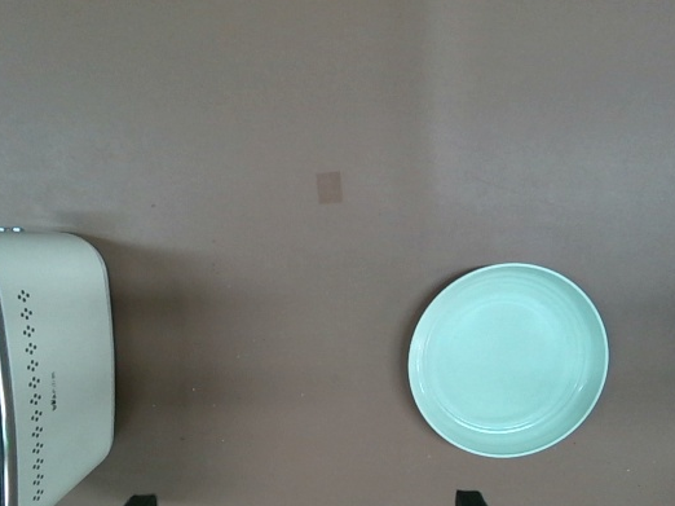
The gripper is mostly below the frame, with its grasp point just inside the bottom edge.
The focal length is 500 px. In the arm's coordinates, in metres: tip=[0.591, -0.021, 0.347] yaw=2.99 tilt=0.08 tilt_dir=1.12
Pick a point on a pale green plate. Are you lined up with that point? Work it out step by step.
Pale green plate: pixel (508, 351)
Spot straight below the gripper: (340, 317)
Offset right in the picture ≈ 0.172 m
Offset up in the picture ≈ -0.038 m
Picture right, in the arm's axes = (cos(yaw), sin(yaw)) = (cos(2.99), sin(2.99)) = (-0.989, 0.151)
Picture up, in the arm's axes = (-sin(yaw), cos(yaw)) = (-0.151, -0.989)
Move = offset right × picture right + offset up × picture up = 0.172 × (-0.989, 0.151) + (-0.038) × (-0.151, -0.989) = (-0.164, 0.064) m
New position = tip + move = (0.591, -0.021) + (-0.164, 0.064) = (0.427, 0.043) m
Distance to move = √((-0.164)² + 0.064²) = 0.176 m
Lined up (within 0.02 m)? 0.176 ≥ 0.02, so no
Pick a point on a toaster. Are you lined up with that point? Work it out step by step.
Toaster: pixel (17, 302)
Spot straight below the gripper: (340, 317)
Offset right in the picture ≈ -0.227 m
Offset up in the picture ≈ 0.042 m
Picture right, in the arm's axes = (cos(yaw), sin(yaw)) = (cos(2.99), sin(2.99)) = (-0.989, 0.151)
Picture up, in the arm's axes = (-sin(yaw), cos(yaw)) = (-0.151, -0.989)
Move = offset right × picture right + offset up × picture up = -0.227 × (-0.989, 0.151) + 0.042 × (-0.151, -0.989) = (0.218, -0.076) m
New position = tip + move = (0.591, -0.021) + (0.218, -0.076) = (0.809, -0.097) m
Distance to move = √(0.218² + (-0.076)²) = 0.231 m
Lined up (within 0.02 m)? 0.231 ≥ 0.02, so no
